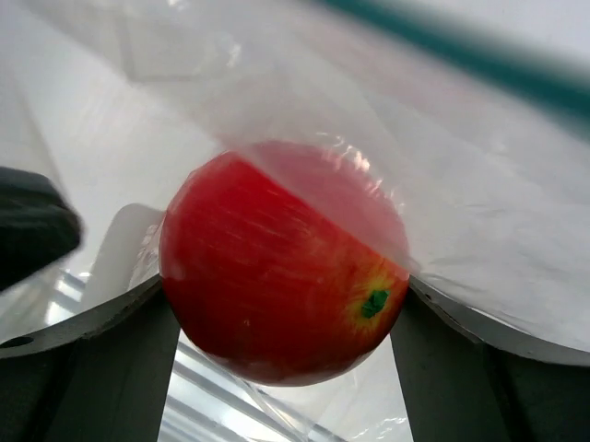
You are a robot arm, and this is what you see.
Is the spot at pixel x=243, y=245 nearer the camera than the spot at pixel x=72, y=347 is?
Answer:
No.
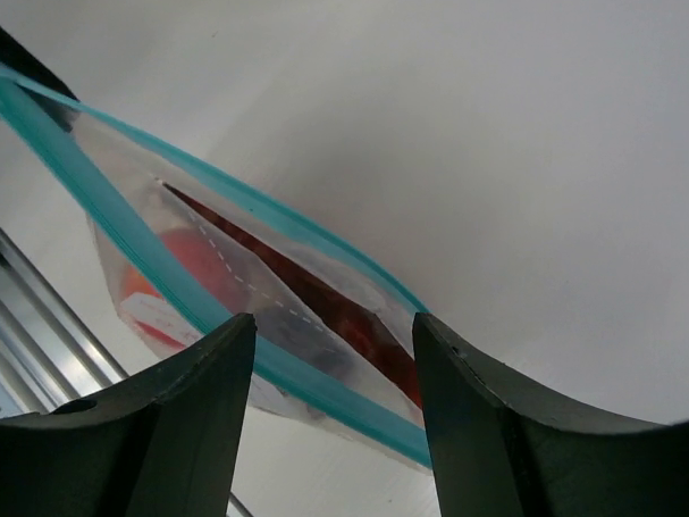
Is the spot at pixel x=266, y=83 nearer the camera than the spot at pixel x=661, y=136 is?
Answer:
No.
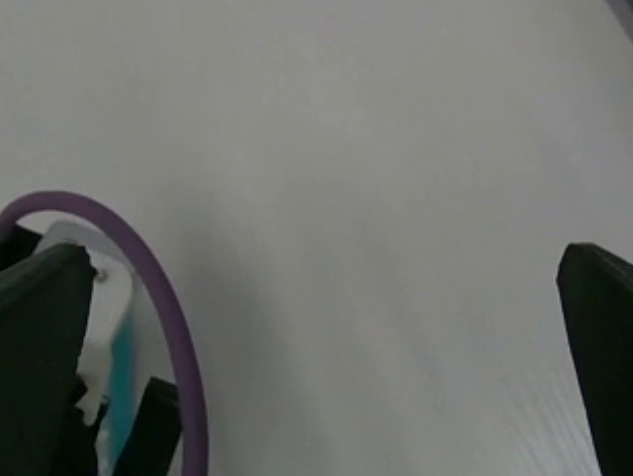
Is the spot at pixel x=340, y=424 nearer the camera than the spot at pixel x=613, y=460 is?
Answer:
No.
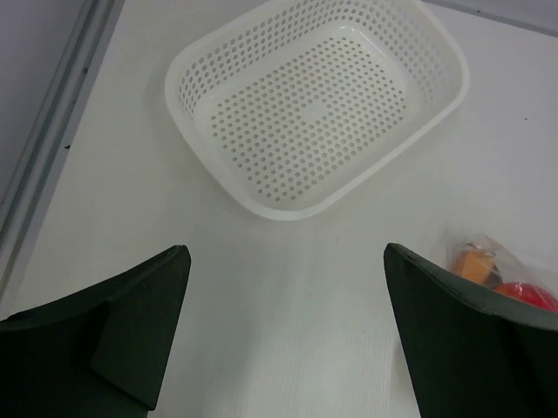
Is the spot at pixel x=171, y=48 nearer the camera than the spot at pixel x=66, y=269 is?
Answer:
No.
